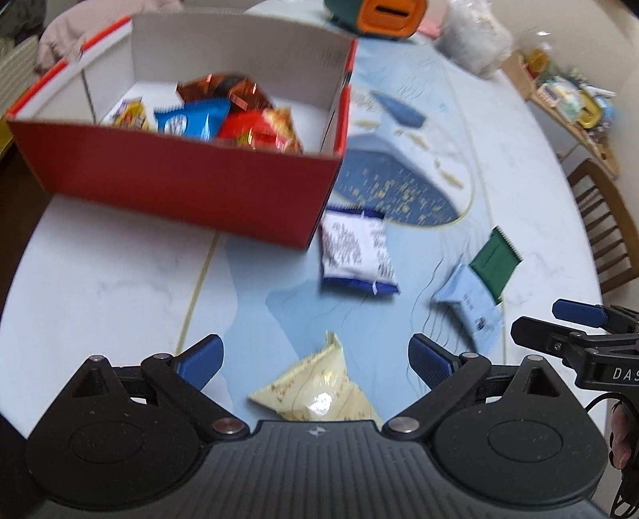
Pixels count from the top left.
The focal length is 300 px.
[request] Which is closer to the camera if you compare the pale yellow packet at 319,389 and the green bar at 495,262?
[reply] pale yellow packet
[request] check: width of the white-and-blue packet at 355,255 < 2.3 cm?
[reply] no
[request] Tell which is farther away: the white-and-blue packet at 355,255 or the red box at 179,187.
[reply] white-and-blue packet
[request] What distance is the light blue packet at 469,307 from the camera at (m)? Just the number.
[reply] 0.233
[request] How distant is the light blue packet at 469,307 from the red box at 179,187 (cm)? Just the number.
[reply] 24.7
